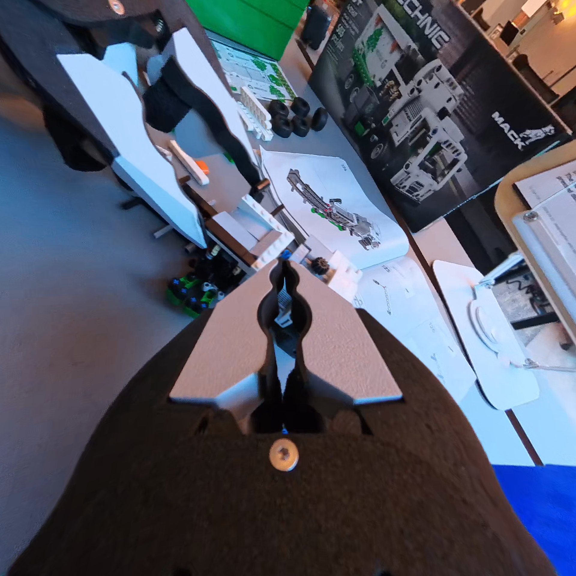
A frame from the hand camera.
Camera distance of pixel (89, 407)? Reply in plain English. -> From where the picture was taken, pixel (89, 407) is about 139 millimeters away.
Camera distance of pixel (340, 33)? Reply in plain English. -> From where the picture was taken, pixel (340, 33) is about 391 millimeters away.
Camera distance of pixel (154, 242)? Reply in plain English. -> From where the picture was taken, pixel (154, 242) is about 197 millimeters away.
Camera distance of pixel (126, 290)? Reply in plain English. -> From where the picture was taken, pixel (126, 290) is about 172 millimeters away.
